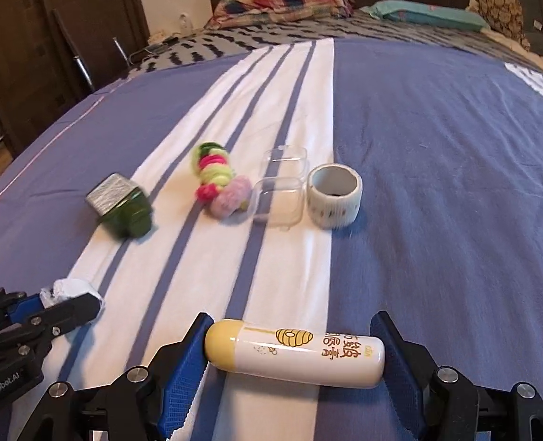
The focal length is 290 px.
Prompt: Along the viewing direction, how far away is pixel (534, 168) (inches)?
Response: 7.5

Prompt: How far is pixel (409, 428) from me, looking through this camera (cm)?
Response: 6.0

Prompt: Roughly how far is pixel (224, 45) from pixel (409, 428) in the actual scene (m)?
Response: 1.066

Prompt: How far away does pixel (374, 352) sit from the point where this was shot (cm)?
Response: 8.6

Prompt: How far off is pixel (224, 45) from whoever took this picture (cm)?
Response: 86.7

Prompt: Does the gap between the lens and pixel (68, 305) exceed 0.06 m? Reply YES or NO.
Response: YES

